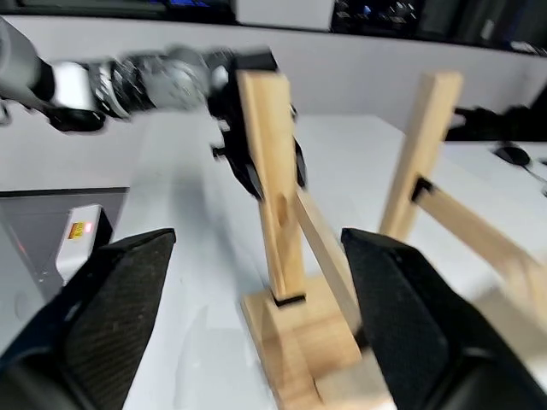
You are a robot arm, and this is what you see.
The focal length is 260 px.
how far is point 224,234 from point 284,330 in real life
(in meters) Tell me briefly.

Between point 284,330 and point 224,234, the distance is 0.179 m.

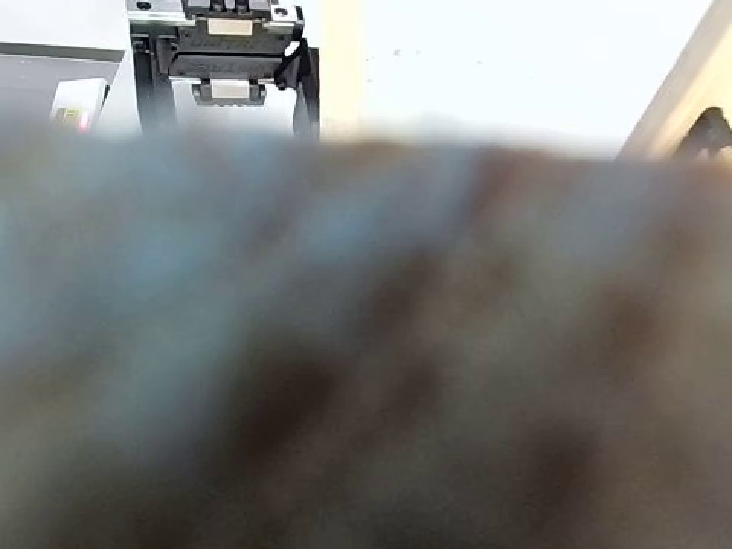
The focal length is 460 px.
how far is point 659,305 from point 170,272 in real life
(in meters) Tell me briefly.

Between point 170,272 and point 659,305, the distance is 0.084 m.

